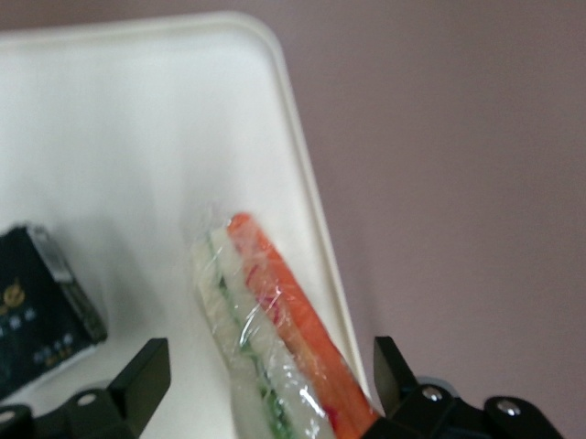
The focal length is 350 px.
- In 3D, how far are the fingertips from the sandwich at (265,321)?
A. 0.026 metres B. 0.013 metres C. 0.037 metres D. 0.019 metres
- C
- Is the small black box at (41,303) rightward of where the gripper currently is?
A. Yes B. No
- B
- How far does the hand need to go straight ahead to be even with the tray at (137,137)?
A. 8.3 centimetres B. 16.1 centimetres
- A
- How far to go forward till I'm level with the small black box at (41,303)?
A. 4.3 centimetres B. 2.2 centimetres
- B
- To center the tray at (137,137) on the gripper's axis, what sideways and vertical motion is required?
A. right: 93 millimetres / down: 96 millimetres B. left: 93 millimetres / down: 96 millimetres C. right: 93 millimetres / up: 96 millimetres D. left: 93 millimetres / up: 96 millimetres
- D
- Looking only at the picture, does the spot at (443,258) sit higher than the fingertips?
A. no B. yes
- B
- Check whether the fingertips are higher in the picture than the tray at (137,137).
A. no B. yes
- A
